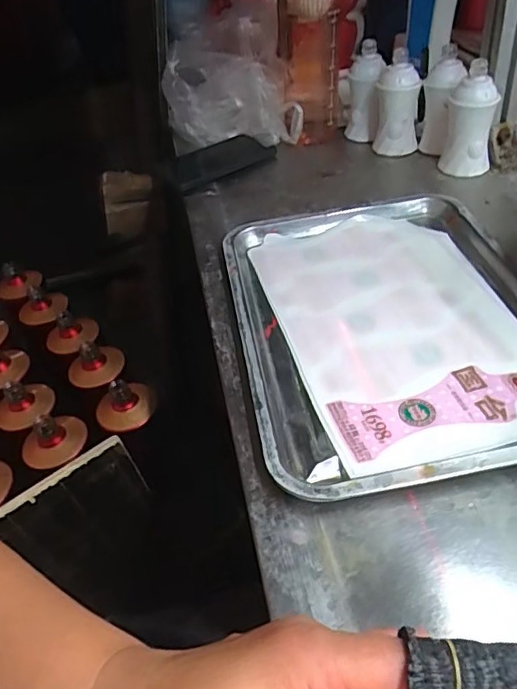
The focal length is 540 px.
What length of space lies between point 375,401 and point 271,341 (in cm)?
10.8

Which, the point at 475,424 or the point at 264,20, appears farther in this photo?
the point at 264,20

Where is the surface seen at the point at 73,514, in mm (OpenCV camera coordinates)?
(-182, 168, 531)

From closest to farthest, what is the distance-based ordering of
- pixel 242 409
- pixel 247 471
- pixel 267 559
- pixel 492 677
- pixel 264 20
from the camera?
pixel 492 677 < pixel 267 559 < pixel 247 471 < pixel 242 409 < pixel 264 20

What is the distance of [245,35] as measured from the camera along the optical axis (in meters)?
0.742

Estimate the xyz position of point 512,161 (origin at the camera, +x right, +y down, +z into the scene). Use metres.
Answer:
(0.311, -0.224, 0.657)

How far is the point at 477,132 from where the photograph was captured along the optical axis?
2.018 ft

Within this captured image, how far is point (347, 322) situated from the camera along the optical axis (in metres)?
0.469

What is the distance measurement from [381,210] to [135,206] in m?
0.505

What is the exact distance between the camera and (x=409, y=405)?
395 mm

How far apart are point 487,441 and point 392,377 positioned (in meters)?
0.087

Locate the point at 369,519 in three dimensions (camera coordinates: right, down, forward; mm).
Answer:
(70, 111, 336)

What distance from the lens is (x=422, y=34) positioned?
32.27 inches

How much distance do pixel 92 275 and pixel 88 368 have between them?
974mm

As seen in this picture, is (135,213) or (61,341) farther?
(135,213)

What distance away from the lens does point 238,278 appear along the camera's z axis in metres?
0.512

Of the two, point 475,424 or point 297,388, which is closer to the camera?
point 475,424

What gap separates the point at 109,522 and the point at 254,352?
0.853 ft

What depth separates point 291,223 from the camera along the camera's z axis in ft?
1.909

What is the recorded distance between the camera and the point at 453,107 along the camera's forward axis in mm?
620

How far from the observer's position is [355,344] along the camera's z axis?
17.78 inches

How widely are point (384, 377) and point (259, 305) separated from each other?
0.140 metres

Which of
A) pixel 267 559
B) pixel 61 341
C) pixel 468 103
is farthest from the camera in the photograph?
pixel 61 341
